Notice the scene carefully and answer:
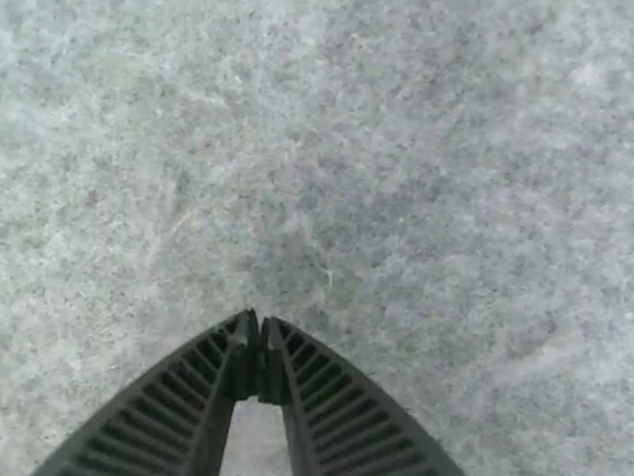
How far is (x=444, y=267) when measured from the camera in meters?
0.154

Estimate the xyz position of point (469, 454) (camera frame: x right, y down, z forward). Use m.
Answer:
(0.040, 0.057, 0.145)

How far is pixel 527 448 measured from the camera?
0.470ft

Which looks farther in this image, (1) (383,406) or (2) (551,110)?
(2) (551,110)

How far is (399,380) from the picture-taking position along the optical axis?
15.1 centimetres

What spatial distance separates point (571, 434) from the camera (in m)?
0.142

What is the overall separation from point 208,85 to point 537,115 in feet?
0.325

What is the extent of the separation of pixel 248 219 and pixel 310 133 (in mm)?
32

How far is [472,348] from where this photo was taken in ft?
0.490

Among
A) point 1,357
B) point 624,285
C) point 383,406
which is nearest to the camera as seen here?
point 383,406

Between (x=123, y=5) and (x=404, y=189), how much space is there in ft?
0.374

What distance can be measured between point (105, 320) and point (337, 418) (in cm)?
9.7

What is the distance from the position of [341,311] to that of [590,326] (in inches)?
2.57

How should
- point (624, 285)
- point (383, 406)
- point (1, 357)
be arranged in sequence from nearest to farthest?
point (383, 406) → point (624, 285) → point (1, 357)

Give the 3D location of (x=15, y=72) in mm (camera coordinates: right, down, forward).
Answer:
(-104, -57, 186)

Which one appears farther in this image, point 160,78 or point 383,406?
point 160,78

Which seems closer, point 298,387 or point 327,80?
point 298,387

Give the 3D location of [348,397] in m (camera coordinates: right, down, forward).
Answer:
(0.006, 0.030, 0.103)

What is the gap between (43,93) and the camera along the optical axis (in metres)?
0.183

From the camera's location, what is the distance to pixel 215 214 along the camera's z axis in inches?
6.55

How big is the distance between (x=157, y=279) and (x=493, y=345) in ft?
0.323

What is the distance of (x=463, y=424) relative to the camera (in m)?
0.147

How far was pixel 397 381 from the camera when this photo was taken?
0.494ft
